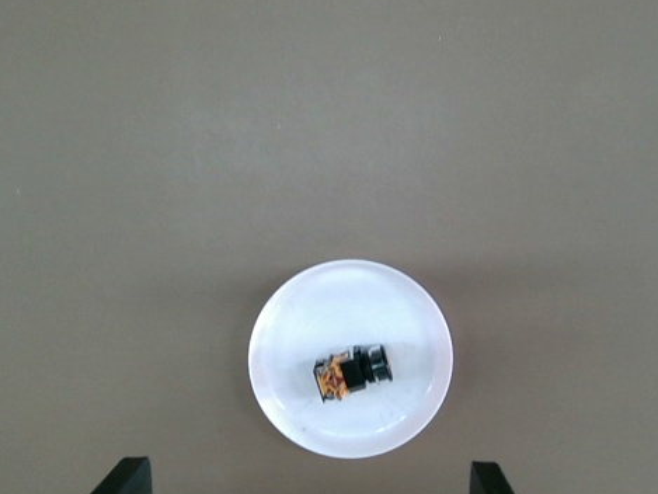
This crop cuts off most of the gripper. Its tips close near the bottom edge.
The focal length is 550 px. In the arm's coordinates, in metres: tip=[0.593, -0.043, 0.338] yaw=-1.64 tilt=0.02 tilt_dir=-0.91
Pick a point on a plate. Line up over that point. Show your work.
Plate: at (337, 306)
Going straight down, the gripper lands at: (331, 304)
Gap right in the picture: about 0.005 m
Gap up in the picture: about -0.003 m
Picture right, in the arm's axes = (cos(yaw), sin(yaw)) = (cos(-1.64), sin(-1.64)) = (-0.069, -0.998)
Picture up, in the arm's axes = (-sin(yaw), cos(yaw)) = (0.998, -0.069)
Move = gap right * picture right + gap up * picture up = 0.005 * (-0.069, -0.998) + (-0.003) * (0.998, -0.069) = (-0.003, -0.005) m
New position = tip + move = (0.593, -0.043) + (-0.003, -0.005) = (0.590, -0.048) m
Distance to move = sqrt((-0.003)^2 + (-0.005)^2) = 0.006 m
Lined up to begin with (within 0.02 m)? 0.006 < 0.02, so yes
